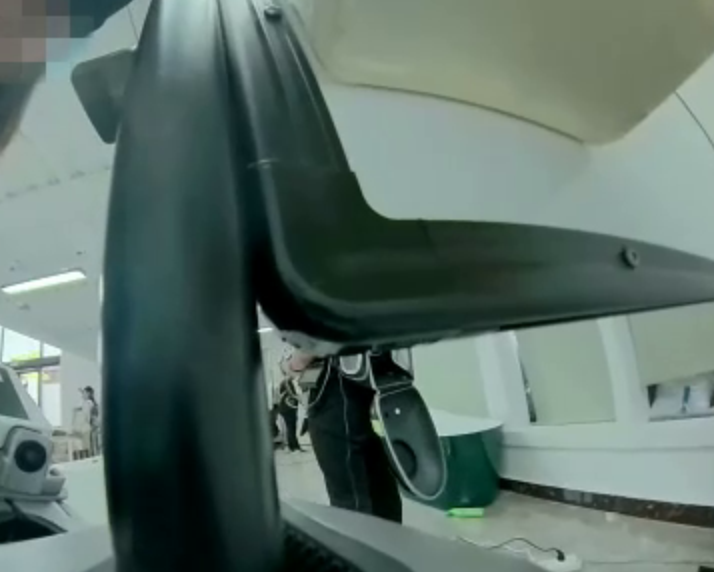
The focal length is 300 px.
1. How far does the camera sit from the spot at (489, 425)?
1.84 m
2. How far does the camera sit from the spot at (515, 497)?
1.63 m
3. How far does the camera sit from the spot at (57, 321)?
3.34 m
4. How far does the camera sit from the spot at (15, 285)?
1.95 m
5. How far does the camera sit from the spot at (473, 377)?
2.40 m
6. How far does the camera sit from the spot at (535, 357)?
1.96 m
7. Say how far the spot at (61, 137) is from the spot at (57, 321).
3.82 m
